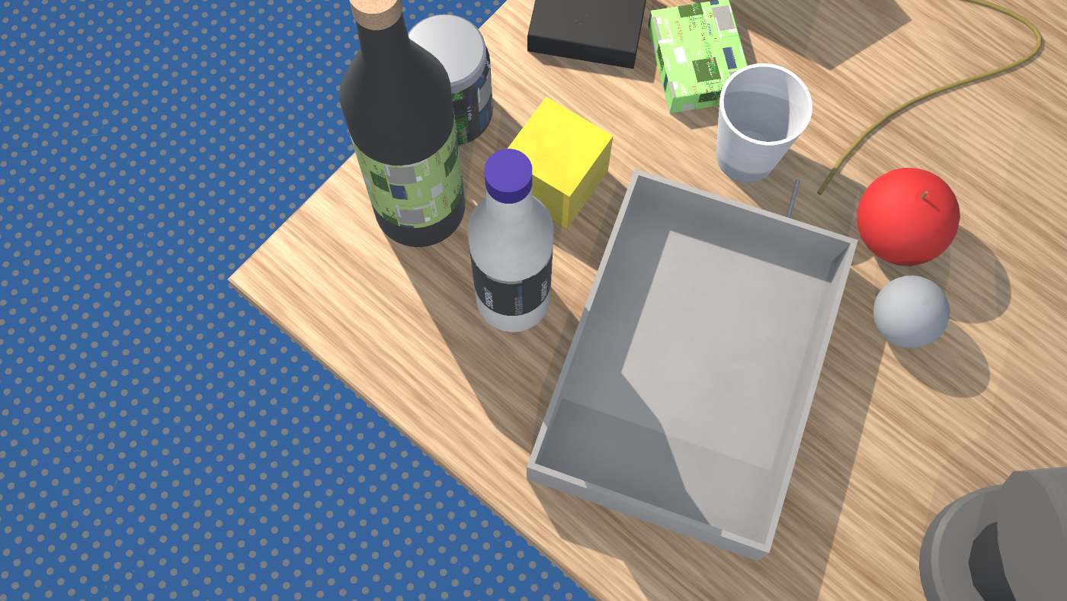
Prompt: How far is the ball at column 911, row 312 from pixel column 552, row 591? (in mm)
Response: That's roughly 929mm.

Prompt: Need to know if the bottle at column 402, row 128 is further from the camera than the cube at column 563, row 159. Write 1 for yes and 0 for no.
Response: 0

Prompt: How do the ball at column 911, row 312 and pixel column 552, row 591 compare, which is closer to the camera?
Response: Closer: the ball at column 911, row 312

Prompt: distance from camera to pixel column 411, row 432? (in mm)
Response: It's roughly 892mm from the lens.

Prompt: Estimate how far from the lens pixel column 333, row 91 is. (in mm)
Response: Its depth is about 1936mm.

